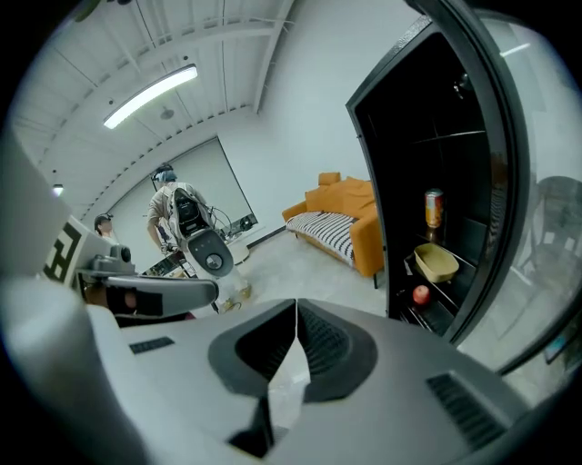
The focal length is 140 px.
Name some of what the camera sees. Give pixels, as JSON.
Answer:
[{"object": "container", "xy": [436, 262]}]

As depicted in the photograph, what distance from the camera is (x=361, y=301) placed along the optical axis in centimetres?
84.4

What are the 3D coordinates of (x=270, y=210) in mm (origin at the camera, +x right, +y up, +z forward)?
(-518, 480, 2954)

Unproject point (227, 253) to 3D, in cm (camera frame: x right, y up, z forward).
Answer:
(-61.1, -20.0, 118.5)

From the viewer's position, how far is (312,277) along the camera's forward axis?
130.4 centimetres

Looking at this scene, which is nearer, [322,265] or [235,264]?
[322,265]

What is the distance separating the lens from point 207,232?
1.087 meters

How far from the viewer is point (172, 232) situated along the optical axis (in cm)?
96.1

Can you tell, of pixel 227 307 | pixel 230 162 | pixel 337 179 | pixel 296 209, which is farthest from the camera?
pixel 230 162

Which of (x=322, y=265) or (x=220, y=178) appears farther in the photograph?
(x=220, y=178)

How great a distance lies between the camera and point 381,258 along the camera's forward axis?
806 mm

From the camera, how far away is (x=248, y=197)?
9.247ft

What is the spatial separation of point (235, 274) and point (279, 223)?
1.826 m

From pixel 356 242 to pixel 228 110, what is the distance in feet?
11.597

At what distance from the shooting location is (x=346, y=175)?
4.696ft

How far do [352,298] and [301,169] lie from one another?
2025mm

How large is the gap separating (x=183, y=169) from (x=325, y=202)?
3013 mm

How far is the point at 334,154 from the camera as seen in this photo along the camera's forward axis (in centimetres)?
141.3
